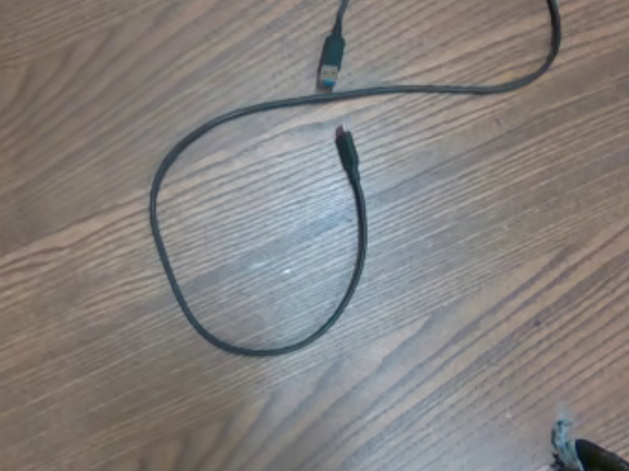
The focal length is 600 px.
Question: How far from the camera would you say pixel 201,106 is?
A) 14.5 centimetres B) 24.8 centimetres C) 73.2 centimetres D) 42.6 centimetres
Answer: D)

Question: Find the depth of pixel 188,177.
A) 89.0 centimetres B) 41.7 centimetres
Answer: B)

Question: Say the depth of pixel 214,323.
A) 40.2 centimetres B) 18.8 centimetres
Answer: A)

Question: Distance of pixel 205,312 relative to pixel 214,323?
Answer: 1.0 centimetres

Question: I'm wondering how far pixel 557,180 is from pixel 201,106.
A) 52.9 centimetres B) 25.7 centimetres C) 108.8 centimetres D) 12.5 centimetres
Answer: B)

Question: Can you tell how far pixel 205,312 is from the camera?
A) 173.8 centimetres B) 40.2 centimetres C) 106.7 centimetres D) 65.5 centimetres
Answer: B)

